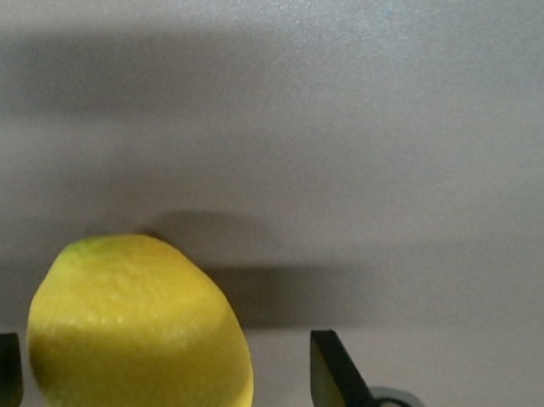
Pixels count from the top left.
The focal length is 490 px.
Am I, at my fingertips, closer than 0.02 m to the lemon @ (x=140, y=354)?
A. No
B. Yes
A.
